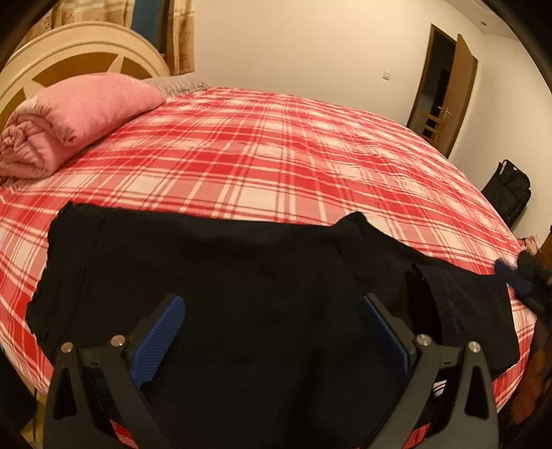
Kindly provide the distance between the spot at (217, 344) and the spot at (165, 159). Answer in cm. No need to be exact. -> 27
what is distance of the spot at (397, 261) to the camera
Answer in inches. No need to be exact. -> 7
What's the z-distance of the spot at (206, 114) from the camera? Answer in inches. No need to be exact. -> 19
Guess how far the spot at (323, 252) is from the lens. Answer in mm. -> 168
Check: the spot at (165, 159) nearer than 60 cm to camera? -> Yes.
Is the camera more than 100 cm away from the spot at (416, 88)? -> Yes.
